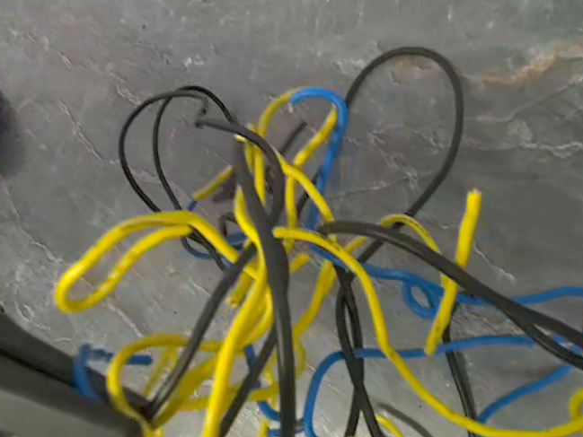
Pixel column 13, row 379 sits 0.13 m from the camera.
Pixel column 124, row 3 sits 0.39 m from the camera.
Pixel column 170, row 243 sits 0.33 m from the camera.
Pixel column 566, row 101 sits 0.24 m from the camera.
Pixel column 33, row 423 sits 0.12 m from the camera.
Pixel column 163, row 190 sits 0.34 m from the camera.
